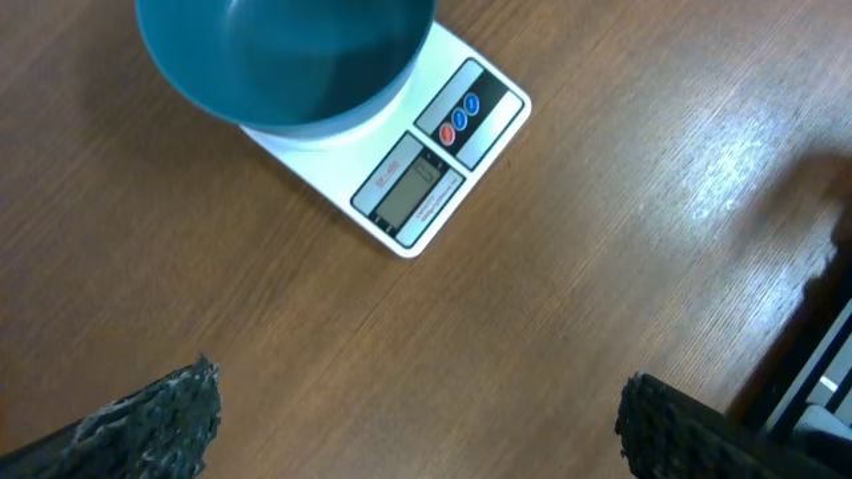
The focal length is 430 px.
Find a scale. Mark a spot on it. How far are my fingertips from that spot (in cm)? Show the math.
Where the fingertips would meet: pixel (422, 393), depth ≈ 9.5 cm
Scale: pixel (397, 168), depth ≈ 31.0 cm
Forward = object depth − fingertip depth = 31.0 − 9.5 = 21.5 cm
Right of the fingertips ≈ -2.0 cm
Down from the fingertips ≈ -8.5 cm
Distance = √(forward² + right² + down²) = √(21.5² + (-2.0)² + (-8.5)²) = 23.2 cm
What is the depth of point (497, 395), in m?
0.313
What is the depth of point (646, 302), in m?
0.321
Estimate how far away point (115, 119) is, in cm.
33.5
